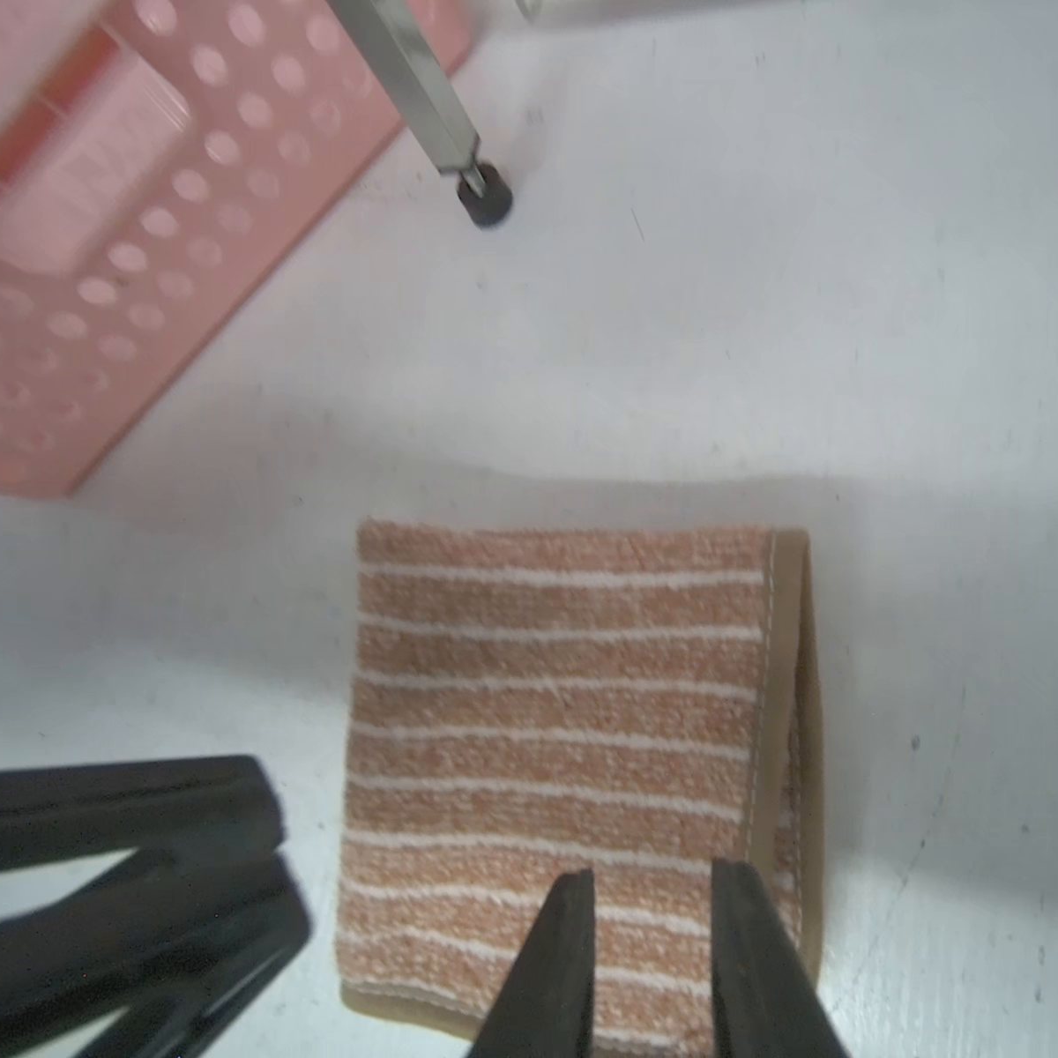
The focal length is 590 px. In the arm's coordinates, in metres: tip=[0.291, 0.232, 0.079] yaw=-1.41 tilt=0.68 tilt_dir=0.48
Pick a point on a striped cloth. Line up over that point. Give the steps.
Striped cloth: at (587, 721)
Spot straight below the gripper: (651, 797)
Error right in the image: about -0.018 m
Error up in the image: about 0.017 m
Image right, in the arm's axes = (cos(yaw), sin(yaw)) = (cos(-1.41), sin(-1.41)) = (0.160, -0.987)
Image up, in the arm's axes = (-sin(yaw), cos(yaw)) = (0.987, 0.160)
Move = error right * image right + error up * image up = -0.018 * (0.160, -0.987) + 0.017 * (0.987, 0.160) = (0.014, 0.020) m
New position = tip + move = (0.291, 0.232) + (0.014, 0.020) = (0.305, 0.252) m
Length of the move = sqrt(0.014^2 + 0.020^2) = 0.024 m
Lined up before the move (within 0.02 m)? 0.024 >= 0.02, so no
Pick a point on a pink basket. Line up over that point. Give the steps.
Pink basket: at (23, 182)
Spot straight below the gripper: (651, 797)
Error right in the image: about -0.158 m
Error up in the image: about 0.148 m
Image right, in the arm's axes = (cos(yaw), sin(yaw)) = (cos(-1.41), sin(-1.41)) = (0.160, -0.987)
Image up, in the arm's axes = (-sin(yaw), cos(yaw)) = (0.987, 0.160)
Move = error right * image right + error up * image up = -0.158 * (0.160, -0.987) + 0.148 * (0.987, 0.160) = (0.121, 0.180) m
New position = tip + move = (0.291, 0.232) + (0.121, 0.180) = (0.412, 0.412) m
Length of the move = sqrt(0.121^2 + 0.180^2) = 0.217 m
Lined up before the move (within 0.02 m)? 0.217 >= 0.02, so no
